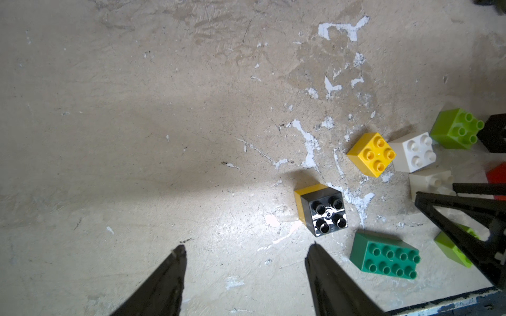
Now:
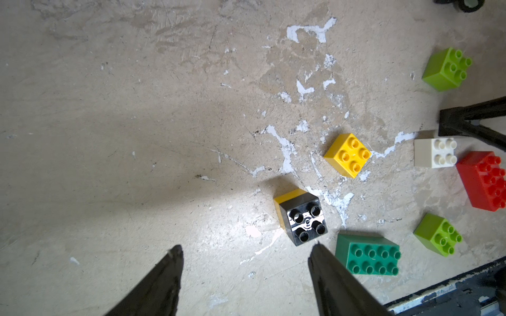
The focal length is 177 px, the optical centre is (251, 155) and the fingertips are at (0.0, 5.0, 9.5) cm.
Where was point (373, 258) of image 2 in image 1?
[390, 259]
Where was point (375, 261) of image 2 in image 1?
[392, 263]
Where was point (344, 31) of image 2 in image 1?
[376, 31]
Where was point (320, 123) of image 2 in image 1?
[346, 121]
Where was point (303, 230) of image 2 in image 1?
[324, 222]
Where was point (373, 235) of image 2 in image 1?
[391, 237]
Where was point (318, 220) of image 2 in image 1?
[339, 213]
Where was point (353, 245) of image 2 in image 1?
[371, 244]
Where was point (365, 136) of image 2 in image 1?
[390, 137]
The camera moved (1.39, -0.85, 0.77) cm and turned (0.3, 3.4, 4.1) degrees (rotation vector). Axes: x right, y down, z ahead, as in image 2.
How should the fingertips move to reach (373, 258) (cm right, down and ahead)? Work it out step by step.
Match in image 1: (390, 259)
Lens distortion: small
Corrected for the turn = (390, 259) rotated by (-0.3, -3.4, -4.1) degrees = (381, 246)
Parallax in y = 246 − 258 = -12 px
Pixels from centre = 246 − 155 = 91 px
Depth = (focal length × move down − pixels from centre × move ahead) / parallax = (177 × (-0.85) − 91 × 0.77) / (-12) = (-150.45 − 70.07) / (-12) = -220.52 / (-12) = 18.4 cm
Right of the camera ≈ 12.7 cm
Down from the camera ≈ 10.1 cm
From the fingertips = (right, down, depth) − fingertips = (12.7, 10.1, 18.4) − (0.0, 5.0, 9.5) = (12.7, 5.1, 8.9) cm
Between the fingers? no
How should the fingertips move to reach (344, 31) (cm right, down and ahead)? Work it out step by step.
Match in image 1: (376, 31)
Lens distortion: small
Corrected for the turn = (376, 31) rotated by (-0.3, -3.4, -4.1) degrees = (352, 29)
Parallax in x = 352 − 344 = 8 px, too small to triangulate
Depth ≈ 19.8 cm
Right of the camera ≈ 10.4 cm
Down from the camera ≈ -12.9 cm
From the fingertips = (right, down, depth) − fingertips = (10.4, -12.9, 19.8) − (0.0, 5.0, 9.5) = (10.4, -17.9, 10.3) cm
Between the fingers? no
